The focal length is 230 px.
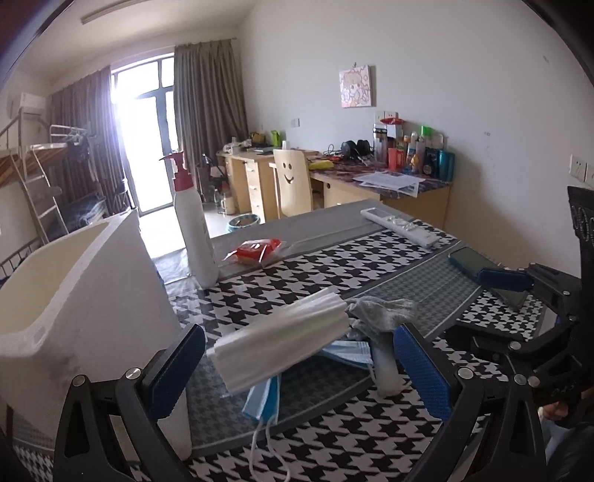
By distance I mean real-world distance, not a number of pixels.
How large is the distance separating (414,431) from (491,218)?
1.077 metres

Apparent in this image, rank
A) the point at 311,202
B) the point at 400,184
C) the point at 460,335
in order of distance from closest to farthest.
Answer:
the point at 460,335 → the point at 400,184 → the point at 311,202

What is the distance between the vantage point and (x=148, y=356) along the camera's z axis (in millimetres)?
133

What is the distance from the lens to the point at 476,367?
0.171 metres

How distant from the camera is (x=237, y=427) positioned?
15.4 centimetres

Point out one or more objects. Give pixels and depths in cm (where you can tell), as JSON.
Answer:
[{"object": "grey sock", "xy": [382, 315], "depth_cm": 20.8}, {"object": "red packet", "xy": [256, 250], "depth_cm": 36.4}, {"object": "small white tube", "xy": [386, 375], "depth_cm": 17.9}, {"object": "white remote", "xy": [402, 226], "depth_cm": 42.4}, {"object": "dark phone", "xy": [467, 260], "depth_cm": 32.0}, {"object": "white foam box", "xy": [74, 297]}]

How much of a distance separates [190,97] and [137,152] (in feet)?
3.865

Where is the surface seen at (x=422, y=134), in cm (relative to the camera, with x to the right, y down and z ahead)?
(63.0, -63.3, 91.7)

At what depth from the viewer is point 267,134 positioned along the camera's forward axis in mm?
2628

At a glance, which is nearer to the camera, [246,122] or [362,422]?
[362,422]

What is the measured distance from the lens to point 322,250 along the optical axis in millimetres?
399

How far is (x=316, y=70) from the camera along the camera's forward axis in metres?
1.418

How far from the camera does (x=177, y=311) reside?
28.3 centimetres

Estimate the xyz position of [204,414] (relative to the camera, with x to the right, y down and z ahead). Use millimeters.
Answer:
(-87, 144, 162)

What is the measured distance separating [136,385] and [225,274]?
304mm

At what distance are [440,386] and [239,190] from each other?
2692 mm

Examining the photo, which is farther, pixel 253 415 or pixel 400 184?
pixel 400 184

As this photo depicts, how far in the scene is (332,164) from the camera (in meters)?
1.061
